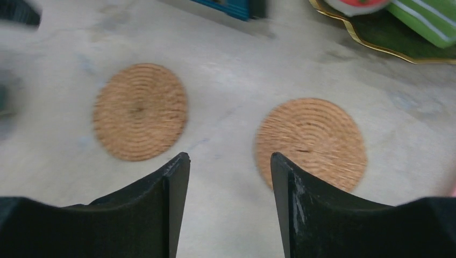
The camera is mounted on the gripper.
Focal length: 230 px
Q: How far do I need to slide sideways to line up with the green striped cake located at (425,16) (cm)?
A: Right 16.1 centimetres
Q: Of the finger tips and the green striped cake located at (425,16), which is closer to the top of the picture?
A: The green striped cake located at (425,16)
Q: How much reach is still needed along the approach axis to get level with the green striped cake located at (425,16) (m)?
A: About 0.112 metres
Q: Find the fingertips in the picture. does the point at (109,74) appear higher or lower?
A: Higher
